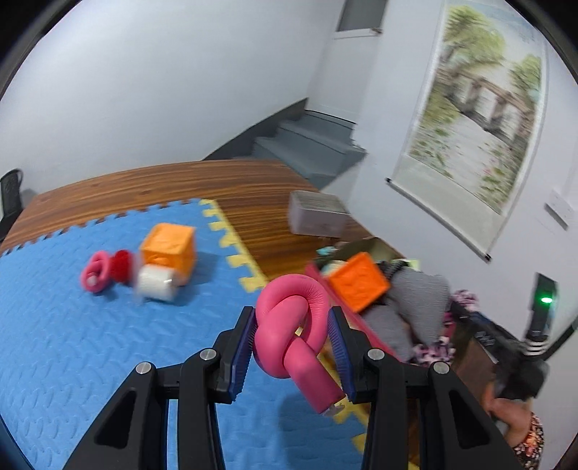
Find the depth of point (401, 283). 0.254 m
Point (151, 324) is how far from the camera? 0.200 m
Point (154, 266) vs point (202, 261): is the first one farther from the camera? no
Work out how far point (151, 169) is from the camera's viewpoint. 0.561 m
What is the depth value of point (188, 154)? 1.634 m
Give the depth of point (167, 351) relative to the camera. 0.184 m
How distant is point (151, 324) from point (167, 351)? 0.039 m
